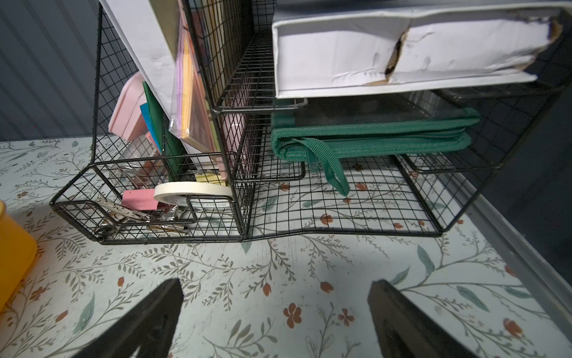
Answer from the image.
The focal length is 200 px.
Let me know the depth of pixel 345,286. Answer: Close to 7.6 inches.
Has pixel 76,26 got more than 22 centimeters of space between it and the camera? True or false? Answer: True.
